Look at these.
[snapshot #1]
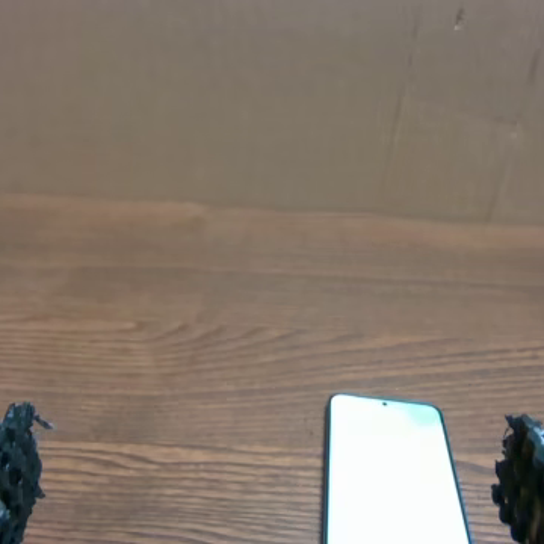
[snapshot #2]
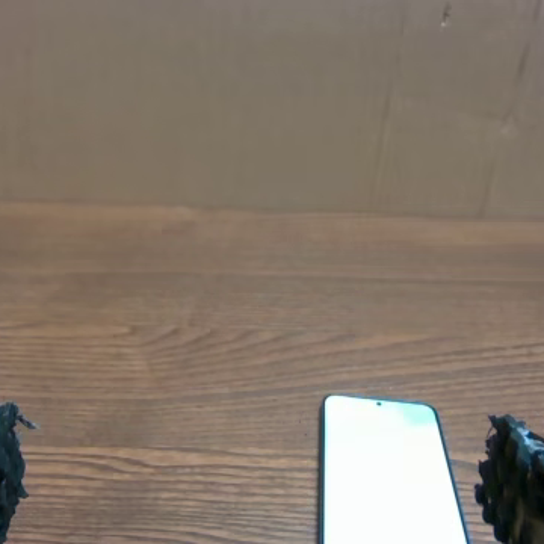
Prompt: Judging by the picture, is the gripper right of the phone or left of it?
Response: left

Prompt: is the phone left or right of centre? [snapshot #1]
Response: right

